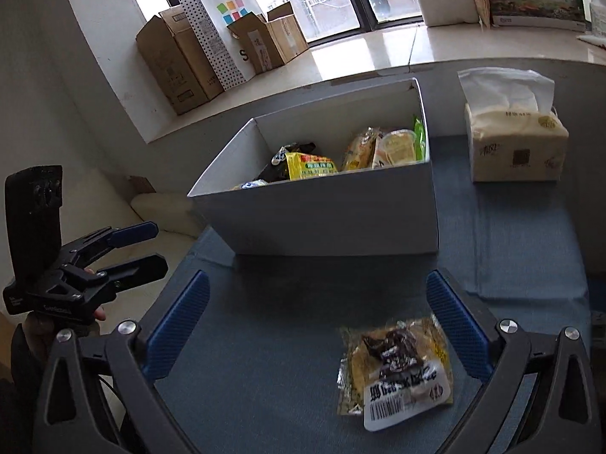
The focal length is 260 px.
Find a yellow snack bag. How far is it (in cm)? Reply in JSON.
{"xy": [304, 165], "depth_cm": 34.8}
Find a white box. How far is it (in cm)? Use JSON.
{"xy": [366, 211], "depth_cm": 23.8}
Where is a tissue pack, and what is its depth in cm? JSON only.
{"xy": [517, 139], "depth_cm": 23.0}
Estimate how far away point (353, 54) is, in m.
0.533
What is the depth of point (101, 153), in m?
1.013
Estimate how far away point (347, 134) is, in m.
0.411
